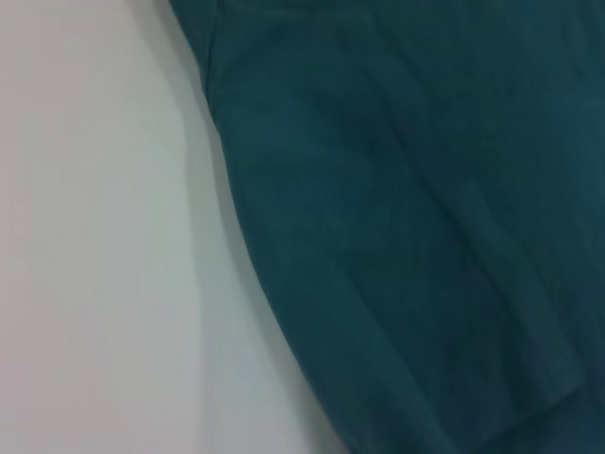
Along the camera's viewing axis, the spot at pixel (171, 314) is 0.207 metres out.
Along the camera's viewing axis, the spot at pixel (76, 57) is 0.233 metres out.
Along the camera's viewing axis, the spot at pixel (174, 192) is 0.223 metres out.
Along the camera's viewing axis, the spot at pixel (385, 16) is 0.274 metres out.
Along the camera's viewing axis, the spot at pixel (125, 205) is 0.216 metres out.
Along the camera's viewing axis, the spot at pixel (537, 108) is 0.295 metres out.
